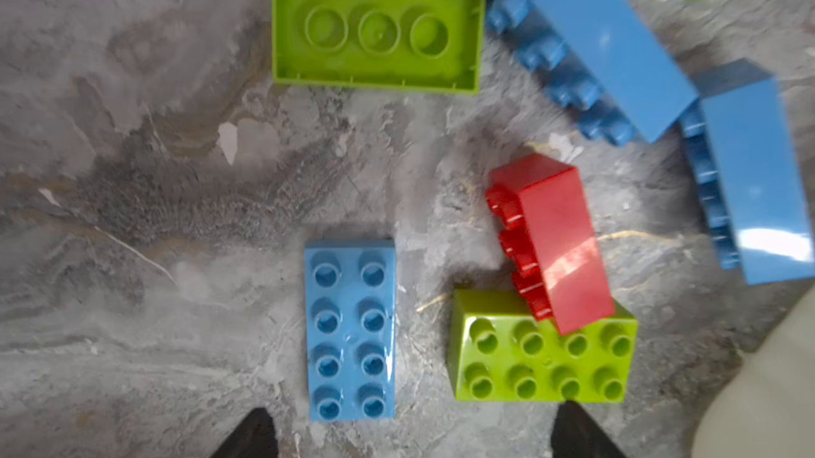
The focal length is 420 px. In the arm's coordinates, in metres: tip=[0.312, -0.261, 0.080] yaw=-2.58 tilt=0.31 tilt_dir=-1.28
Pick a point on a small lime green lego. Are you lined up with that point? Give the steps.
Small lime green lego: pixel (369, 29)
Where the gripper would land: (393, 310)
Gap right in the image ≈ -0.008 m
Gap up in the image ≈ 0.089 m
Image right, in the arm's axes = (cos(yaw), sin(yaw)) = (cos(-2.58), sin(-2.58)) = (-0.846, -0.533)
Image up, in the arm's axes = (-sin(yaw), cos(yaw)) = (0.533, -0.846)
Move = gap right * image right + gap up * image up = -0.008 * (-0.846, -0.533) + 0.089 * (0.533, -0.846) = (0.054, -0.071) m
Goal = tip + move = (0.312, -0.261) + (0.054, -0.071) = (0.366, -0.332) m
Distance to move = sqrt(0.054^2 + (-0.071)^2) = 0.089 m
Lined up (within 0.02 m)? 0.089 >= 0.02, so no
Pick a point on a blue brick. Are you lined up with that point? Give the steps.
Blue brick: pixel (347, 271)
Where the gripper would land: (393, 310)
Gap right in the image ≈ -0.016 m
Gap up in the image ≈ 0.014 m
Image right, in the arm's axes = (cos(yaw), sin(yaw)) = (cos(-2.58), sin(-2.58)) = (-0.846, -0.533)
Image up, in the arm's axes = (-sin(yaw), cos(yaw)) = (0.533, -0.846)
Move = gap right * image right + gap up * image up = -0.016 * (-0.846, -0.533) + 0.014 * (0.533, -0.846) = (0.021, -0.003) m
Goal = tip + move = (0.312, -0.261) + (0.021, -0.003) = (0.333, -0.264) m
Distance to move = sqrt(0.021^2 + (-0.003)^2) = 0.021 m
Lined up (within 0.02 m)? 0.021 >= 0.02, so no
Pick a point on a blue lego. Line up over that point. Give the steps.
Blue lego: pixel (558, 3)
Where the gripper would land: (393, 310)
Gap right in the image ≈ 0.044 m
Gap up in the image ≈ 0.093 m
Image right, in the arm's axes = (cos(yaw), sin(yaw)) = (cos(-2.58), sin(-2.58)) = (-0.846, -0.533)
Image up, in the arm's axes = (-sin(yaw), cos(yaw)) = (0.533, -0.846)
Move = gap right * image right + gap up * image up = 0.044 * (-0.846, -0.533) + 0.093 * (0.533, -0.846) = (0.012, -0.102) m
Goal = tip + move = (0.312, -0.261) + (0.012, -0.102) = (0.324, -0.363) m
Distance to move = sqrt(0.012^2 + (-0.102)^2) = 0.103 m
Lined up to begin with (within 0.02 m)? 0.103 >= 0.02, so no
